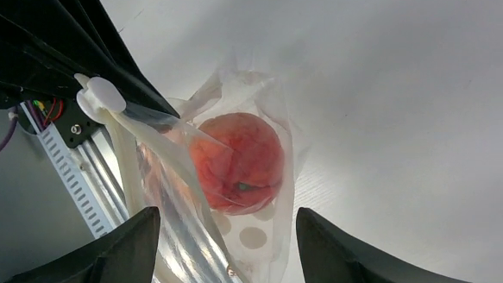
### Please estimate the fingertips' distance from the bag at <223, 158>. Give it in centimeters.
5.7

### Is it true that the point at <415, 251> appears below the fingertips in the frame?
yes

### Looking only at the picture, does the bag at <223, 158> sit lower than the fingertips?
no

